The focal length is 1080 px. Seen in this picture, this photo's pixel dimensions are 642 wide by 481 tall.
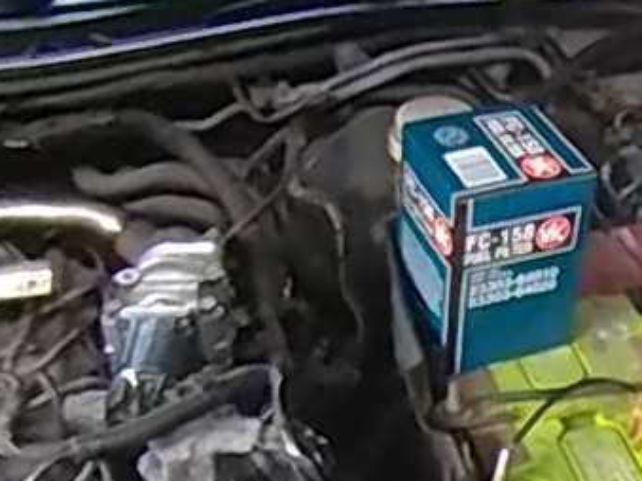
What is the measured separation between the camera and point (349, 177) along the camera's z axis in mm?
1000

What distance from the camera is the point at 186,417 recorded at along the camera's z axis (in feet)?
2.367

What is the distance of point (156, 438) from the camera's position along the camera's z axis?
716mm

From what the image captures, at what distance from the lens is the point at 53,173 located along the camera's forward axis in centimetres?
100.3

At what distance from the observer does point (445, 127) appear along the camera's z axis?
0.733 meters

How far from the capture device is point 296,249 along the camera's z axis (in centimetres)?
114.1

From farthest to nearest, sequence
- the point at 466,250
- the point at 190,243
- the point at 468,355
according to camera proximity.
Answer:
the point at 190,243 → the point at 468,355 → the point at 466,250

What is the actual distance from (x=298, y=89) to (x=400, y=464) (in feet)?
1.108

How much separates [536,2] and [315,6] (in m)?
0.217

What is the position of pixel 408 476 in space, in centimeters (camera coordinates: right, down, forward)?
(7.6, 20.6, 93.1)

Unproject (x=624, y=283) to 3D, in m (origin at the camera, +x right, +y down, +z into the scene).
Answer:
(0.231, 0.032, 0.804)

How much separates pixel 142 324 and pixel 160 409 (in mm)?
90

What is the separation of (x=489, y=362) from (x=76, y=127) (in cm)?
40.7

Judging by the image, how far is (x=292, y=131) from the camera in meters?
0.989

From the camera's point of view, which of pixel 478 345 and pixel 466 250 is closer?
pixel 466 250

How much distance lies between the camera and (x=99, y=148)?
99.5cm

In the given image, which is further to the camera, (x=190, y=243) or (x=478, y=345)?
(x=190, y=243)

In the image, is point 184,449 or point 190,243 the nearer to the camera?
point 184,449

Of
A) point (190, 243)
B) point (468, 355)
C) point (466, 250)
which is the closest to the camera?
point (466, 250)

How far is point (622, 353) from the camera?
77.7 cm

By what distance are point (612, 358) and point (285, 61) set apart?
1.285 feet

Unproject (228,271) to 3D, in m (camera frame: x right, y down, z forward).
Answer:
(-0.070, 0.025, 0.846)

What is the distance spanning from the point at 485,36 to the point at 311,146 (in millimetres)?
196
